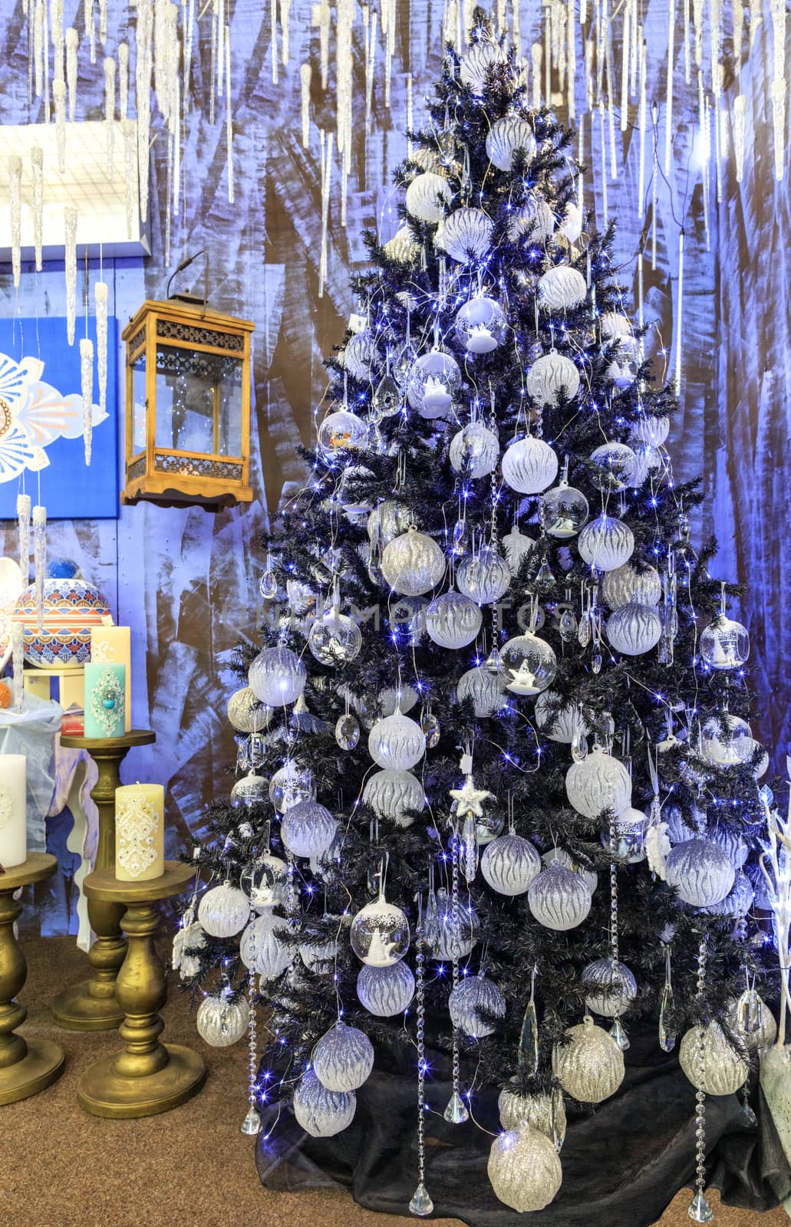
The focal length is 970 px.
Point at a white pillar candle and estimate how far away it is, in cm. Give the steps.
Position in the image: (139, 832)
Opposite edges: (138, 881), (140, 784)
Apparent size = sqrt((140 - 138)^2 + (881 - 784)^2) = 97 px
True size ≈ 14.2 cm
Distance = focal length * true size / apparent size = 970 * 14.2 / 97 = 142.0 cm
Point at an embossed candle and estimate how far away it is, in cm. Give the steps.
Position in the image: (116, 656)
Opposite edges: (106, 626), (130, 728)
Apparent size = sqrt((130 - 106)^2 + (728 - 626)^2) = 105 px
True size ≈ 18.2 cm
Distance = focal length * true size / apparent size = 970 * 18.2 / 105 = 168.1 cm
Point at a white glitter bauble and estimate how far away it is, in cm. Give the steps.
Position in the image: (588, 1063)
Opposite edges: (580, 1024), (597, 1102)
Apparent size = sqrt((597 - 580)^2 + (1102 - 1024)^2) = 80 px
True size ≈ 9.1 cm
Distance = focal length * true size / apparent size = 970 * 9.1 / 80 = 110.3 cm
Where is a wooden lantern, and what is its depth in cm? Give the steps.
Position in the image: (186, 406)
Opposite edges: (181, 300), (188, 502)
Apparent size = sqrt((188 - 181)^2 + (502 - 300)^2) = 202 px
True size ≈ 35.8 cm
Distance = focal length * true size / apparent size = 970 * 35.8 / 202 = 171.9 cm
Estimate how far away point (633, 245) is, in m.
1.96
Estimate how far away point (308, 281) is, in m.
2.01
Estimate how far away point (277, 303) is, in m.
2.01
